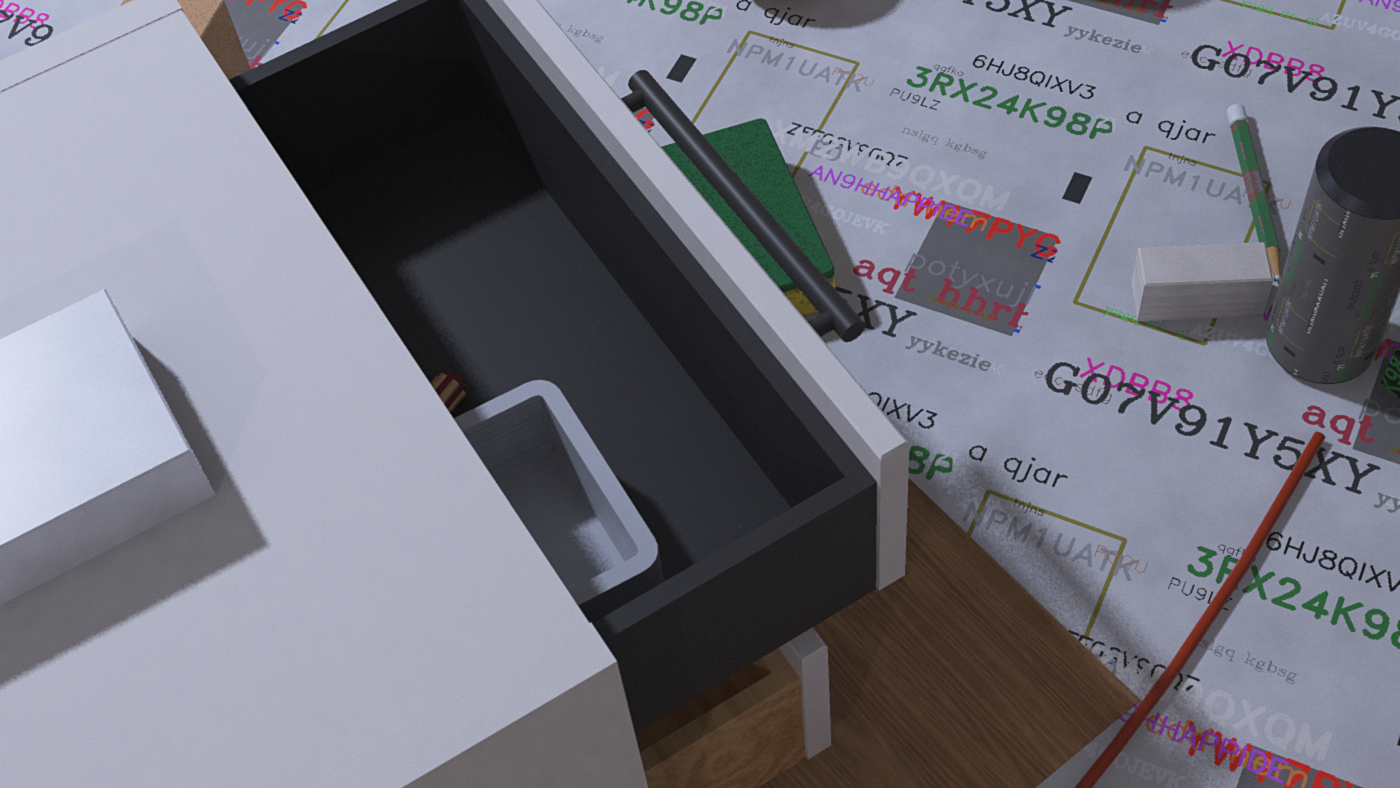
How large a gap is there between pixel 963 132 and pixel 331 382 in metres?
0.48

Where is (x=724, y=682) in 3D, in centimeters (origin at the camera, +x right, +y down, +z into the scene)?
(1.1, 12.7, 82.5)

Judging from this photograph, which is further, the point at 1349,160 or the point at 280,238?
the point at 1349,160

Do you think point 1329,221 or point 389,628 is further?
point 1329,221

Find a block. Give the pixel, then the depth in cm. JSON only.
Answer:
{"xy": [1201, 281], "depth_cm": 91.5}

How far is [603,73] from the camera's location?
1.07 metres

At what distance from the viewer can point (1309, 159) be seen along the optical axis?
3.258 ft

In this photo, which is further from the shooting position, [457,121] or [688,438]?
[457,121]

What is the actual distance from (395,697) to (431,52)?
350 millimetres

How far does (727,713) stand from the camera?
0.73m

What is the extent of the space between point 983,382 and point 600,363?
23.2 cm

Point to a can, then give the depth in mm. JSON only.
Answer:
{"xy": [1341, 261], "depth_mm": 835}

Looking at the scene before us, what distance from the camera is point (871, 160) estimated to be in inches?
39.96

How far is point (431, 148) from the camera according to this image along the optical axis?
86.1 cm

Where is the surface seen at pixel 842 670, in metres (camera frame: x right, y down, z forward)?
(0.064, 0.125, 0.845)

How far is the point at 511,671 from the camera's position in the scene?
1.912 ft

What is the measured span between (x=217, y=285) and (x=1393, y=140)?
1.663 ft

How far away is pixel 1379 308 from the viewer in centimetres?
86.1

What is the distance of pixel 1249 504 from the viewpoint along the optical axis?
2.882 ft
